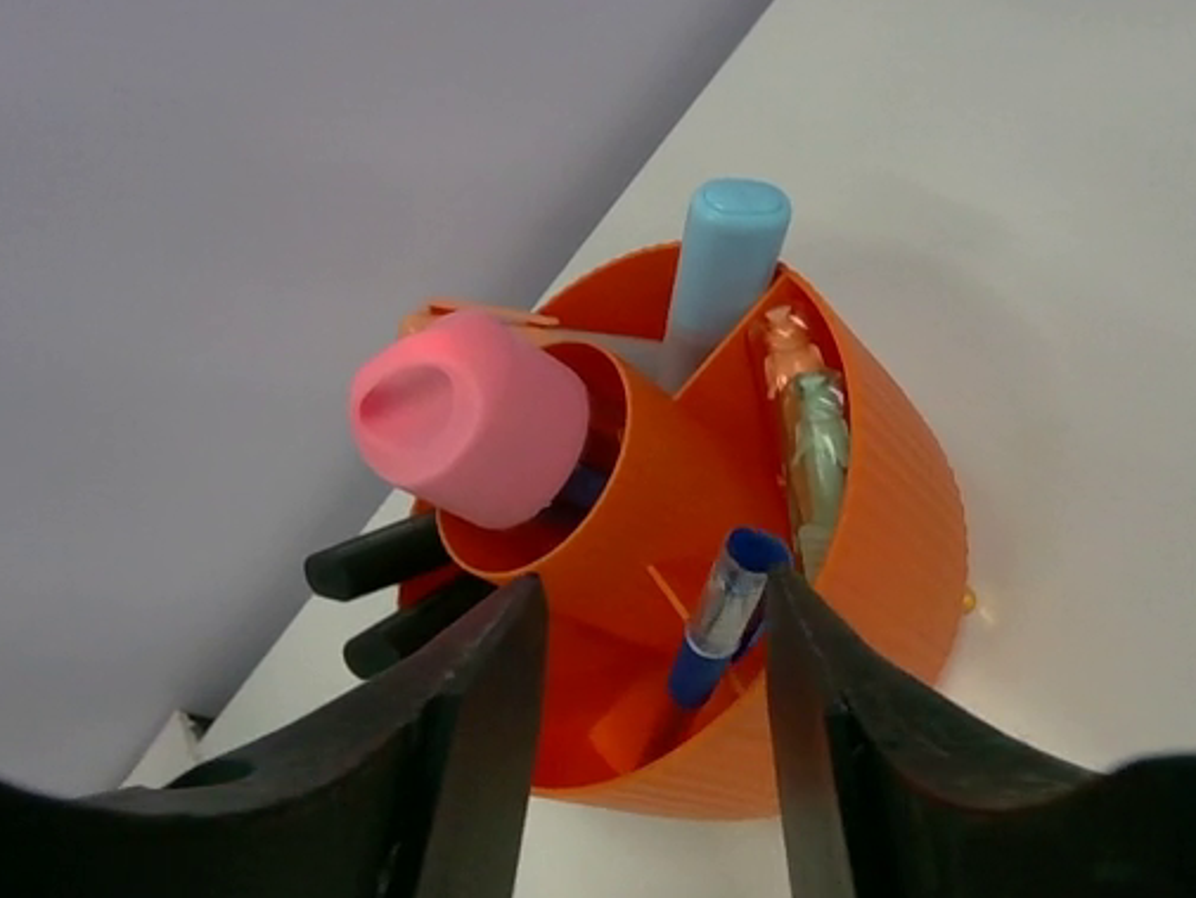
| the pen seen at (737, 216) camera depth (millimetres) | 215 |
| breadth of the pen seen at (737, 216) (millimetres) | 20 |
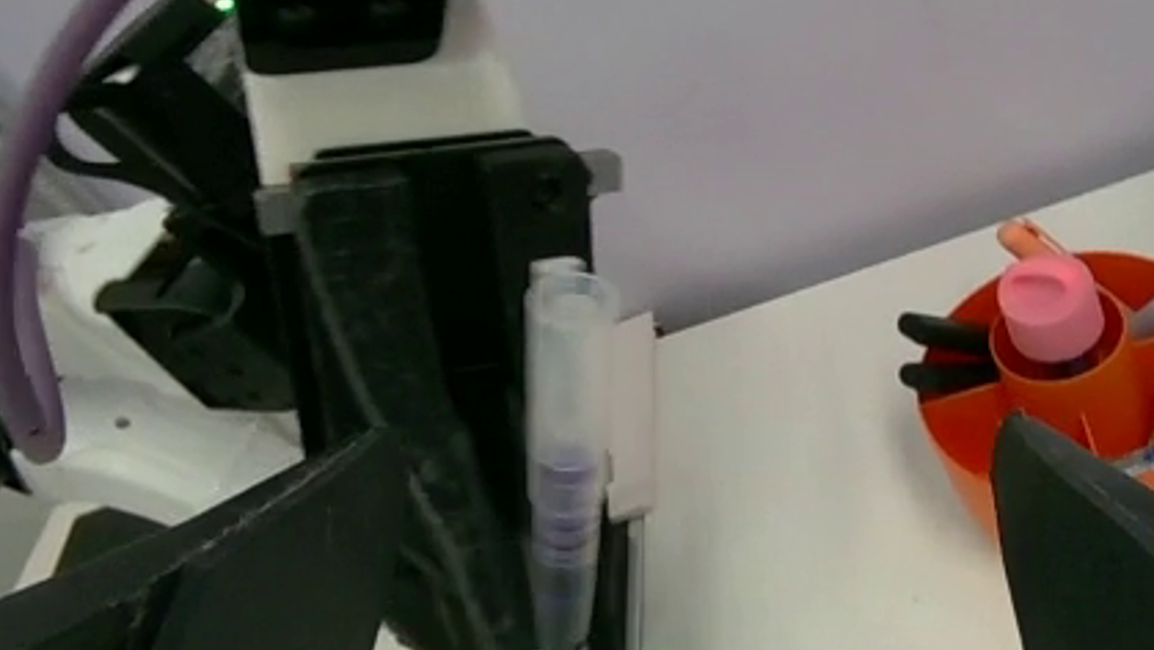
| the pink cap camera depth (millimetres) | 472 |
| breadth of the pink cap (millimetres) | 41 |
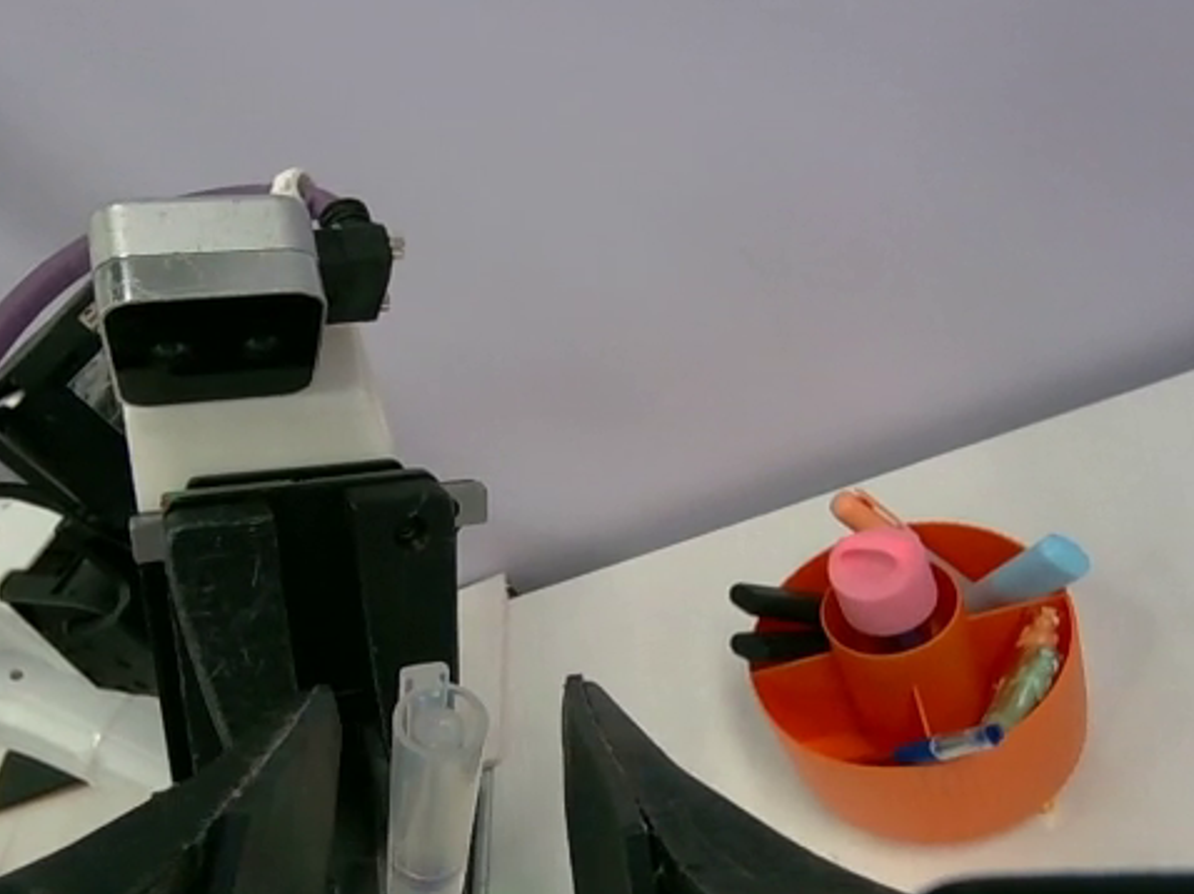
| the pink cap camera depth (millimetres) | 427 |
